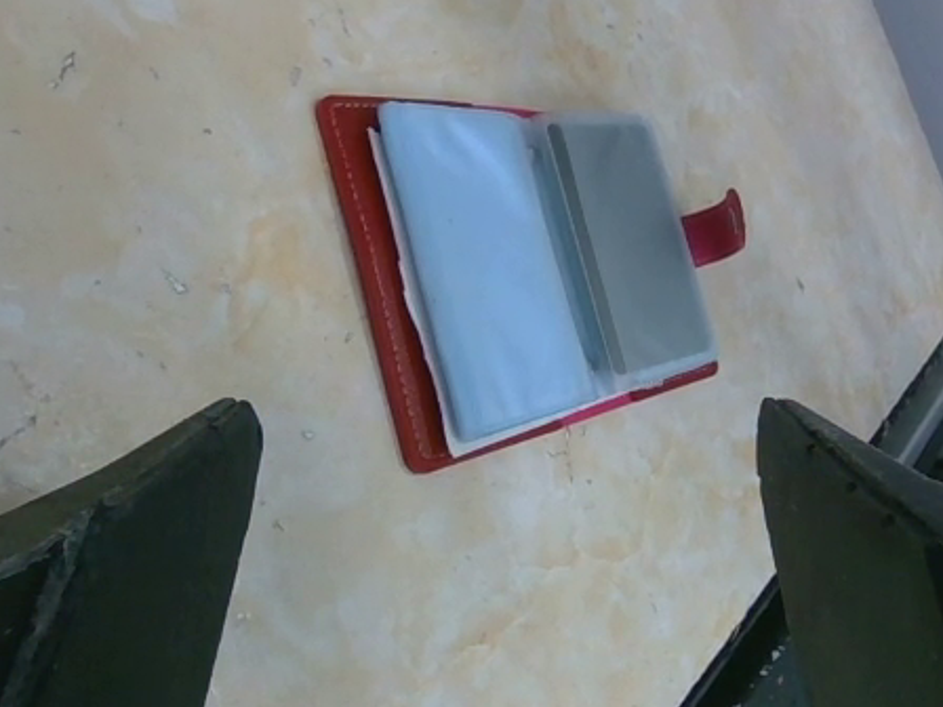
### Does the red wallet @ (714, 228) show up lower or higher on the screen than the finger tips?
The red wallet @ (714, 228) is higher in the image.

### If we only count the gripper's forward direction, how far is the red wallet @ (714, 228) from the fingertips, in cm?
Something like 16.4 cm.

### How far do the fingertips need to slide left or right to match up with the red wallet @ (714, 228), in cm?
My estimate is 8.0 cm right.

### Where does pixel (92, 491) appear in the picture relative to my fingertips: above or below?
In the picture, pixel (92, 491) is below the fingertips.

